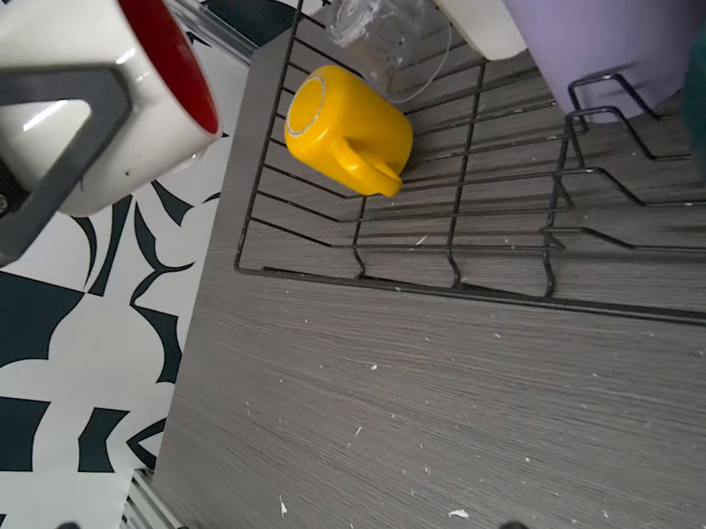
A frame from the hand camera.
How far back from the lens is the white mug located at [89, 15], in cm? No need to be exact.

16 centimetres

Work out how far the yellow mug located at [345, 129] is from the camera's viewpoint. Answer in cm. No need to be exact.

37 centimetres

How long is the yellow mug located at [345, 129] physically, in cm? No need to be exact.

11 centimetres

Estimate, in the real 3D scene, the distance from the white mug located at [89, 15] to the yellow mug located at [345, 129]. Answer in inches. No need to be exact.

9 inches

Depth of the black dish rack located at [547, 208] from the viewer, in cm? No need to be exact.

32 centimetres

